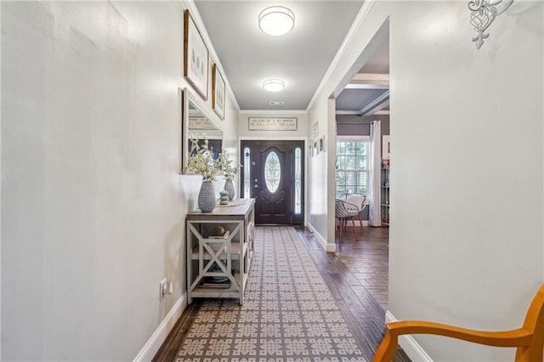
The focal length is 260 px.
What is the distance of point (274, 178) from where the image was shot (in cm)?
600

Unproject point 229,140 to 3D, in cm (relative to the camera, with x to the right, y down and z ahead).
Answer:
(-74, -69, 448)

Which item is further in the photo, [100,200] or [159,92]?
[159,92]

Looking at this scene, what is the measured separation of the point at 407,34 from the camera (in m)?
1.59

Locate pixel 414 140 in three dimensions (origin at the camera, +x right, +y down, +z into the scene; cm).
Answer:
(82, -23, 151)

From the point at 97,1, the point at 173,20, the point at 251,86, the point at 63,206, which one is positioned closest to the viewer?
the point at 63,206

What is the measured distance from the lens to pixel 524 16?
0.85 metres

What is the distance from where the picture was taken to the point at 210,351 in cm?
159

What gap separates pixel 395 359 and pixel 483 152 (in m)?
1.28

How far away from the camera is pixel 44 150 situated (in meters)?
0.78

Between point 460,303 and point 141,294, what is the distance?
60.0 inches

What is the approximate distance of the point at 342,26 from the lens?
254cm

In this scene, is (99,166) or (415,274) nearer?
(99,166)

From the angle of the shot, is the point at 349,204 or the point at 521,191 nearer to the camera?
the point at 521,191

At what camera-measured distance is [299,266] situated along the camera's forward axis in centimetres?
318

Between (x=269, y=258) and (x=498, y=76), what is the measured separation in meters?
3.03

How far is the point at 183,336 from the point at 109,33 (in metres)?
1.78

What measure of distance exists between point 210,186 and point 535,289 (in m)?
2.04

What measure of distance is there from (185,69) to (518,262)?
2.26 meters

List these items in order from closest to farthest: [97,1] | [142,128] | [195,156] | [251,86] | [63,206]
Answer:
[63,206]
[97,1]
[142,128]
[195,156]
[251,86]

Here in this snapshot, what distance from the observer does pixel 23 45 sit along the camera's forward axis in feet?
2.34

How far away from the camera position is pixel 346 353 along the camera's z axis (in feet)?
5.16

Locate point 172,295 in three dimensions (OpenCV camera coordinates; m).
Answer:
(-0.71, 0.82, 1.88)
